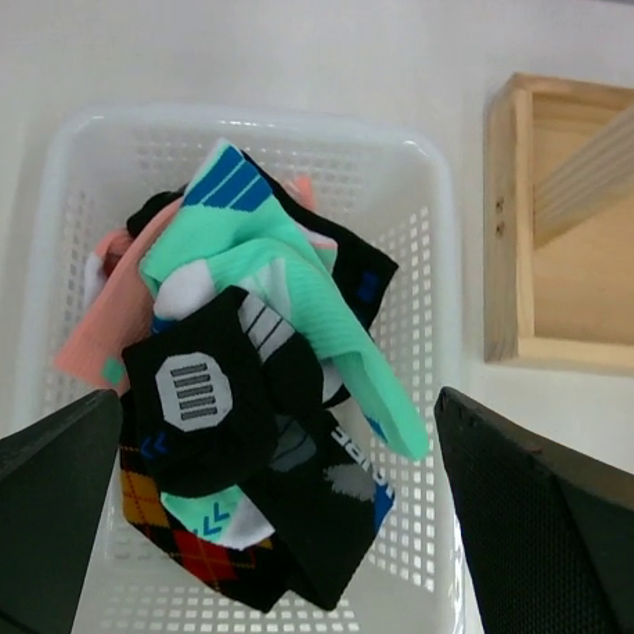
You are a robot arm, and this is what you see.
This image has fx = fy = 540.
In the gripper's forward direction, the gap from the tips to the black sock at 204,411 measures 0.094 m.
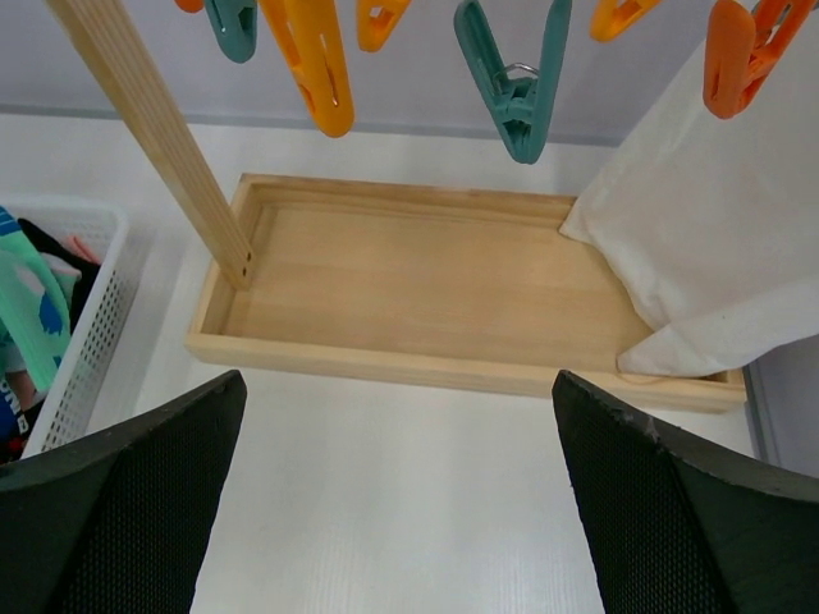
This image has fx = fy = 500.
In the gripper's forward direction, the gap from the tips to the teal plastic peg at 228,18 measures 0.137 m.
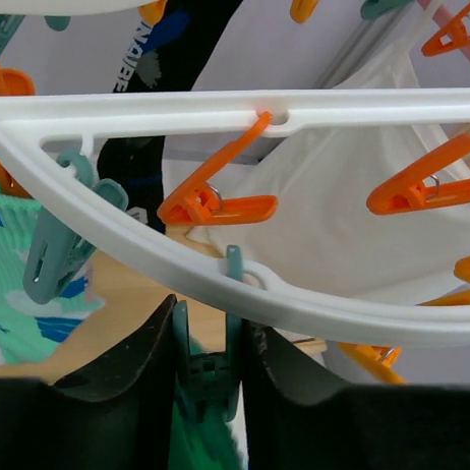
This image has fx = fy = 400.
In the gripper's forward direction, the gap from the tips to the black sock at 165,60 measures 0.262 m.
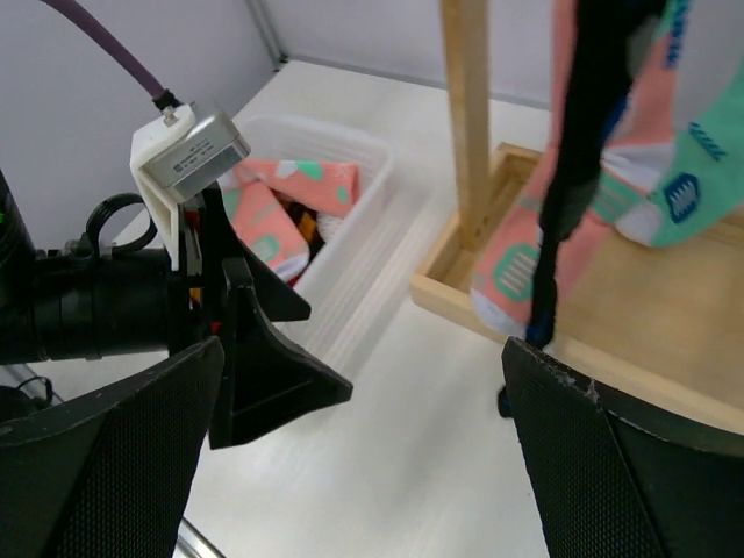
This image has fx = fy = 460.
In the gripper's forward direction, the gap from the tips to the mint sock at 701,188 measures 0.267 m.
